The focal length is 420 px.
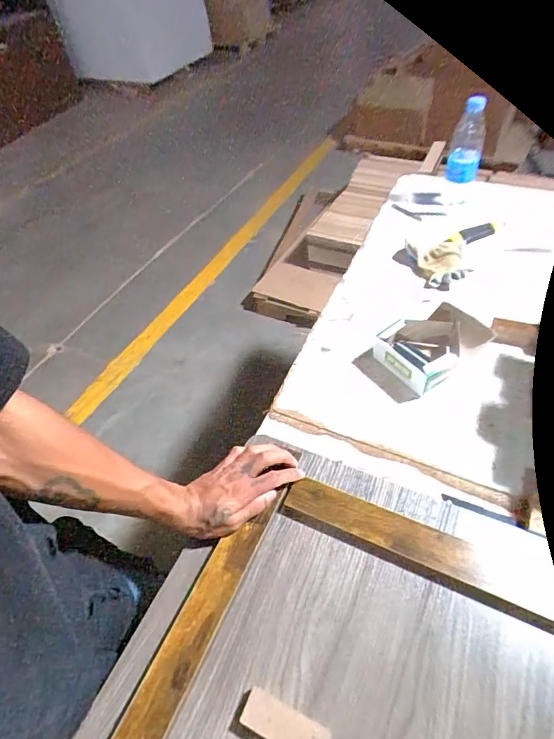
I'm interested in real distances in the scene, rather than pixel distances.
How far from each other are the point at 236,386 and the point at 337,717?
1.377 metres

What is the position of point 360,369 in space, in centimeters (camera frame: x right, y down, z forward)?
(13.5, 0.1, 68.4)

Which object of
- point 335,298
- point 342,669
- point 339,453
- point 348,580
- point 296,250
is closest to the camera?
point 342,669

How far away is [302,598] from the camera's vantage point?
47.0 centimetres

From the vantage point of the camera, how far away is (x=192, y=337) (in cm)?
197.9

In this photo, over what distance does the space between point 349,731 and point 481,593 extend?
187mm

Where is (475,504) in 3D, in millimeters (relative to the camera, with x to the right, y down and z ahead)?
(247, 167, 523)

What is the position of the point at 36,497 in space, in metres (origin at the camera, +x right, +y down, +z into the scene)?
(-0.212, 0.113, 0.372)

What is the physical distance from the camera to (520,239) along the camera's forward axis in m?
0.803

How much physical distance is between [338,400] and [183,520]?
29.1 cm

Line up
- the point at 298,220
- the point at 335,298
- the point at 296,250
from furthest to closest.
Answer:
1. the point at 298,220
2. the point at 296,250
3. the point at 335,298

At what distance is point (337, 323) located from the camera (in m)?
0.744

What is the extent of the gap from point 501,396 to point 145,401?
1500 mm

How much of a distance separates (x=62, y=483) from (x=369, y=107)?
2.404m

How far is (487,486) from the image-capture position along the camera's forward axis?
541 mm

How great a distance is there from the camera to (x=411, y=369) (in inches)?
24.62

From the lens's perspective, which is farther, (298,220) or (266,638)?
(298,220)

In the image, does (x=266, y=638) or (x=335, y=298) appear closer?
(x=266, y=638)

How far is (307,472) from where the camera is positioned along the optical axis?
56.0 cm

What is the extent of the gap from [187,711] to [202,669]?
0.117 feet

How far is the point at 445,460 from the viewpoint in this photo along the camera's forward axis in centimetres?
56.7

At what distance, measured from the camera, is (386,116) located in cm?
225.6

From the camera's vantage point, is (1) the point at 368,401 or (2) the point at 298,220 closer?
(1) the point at 368,401
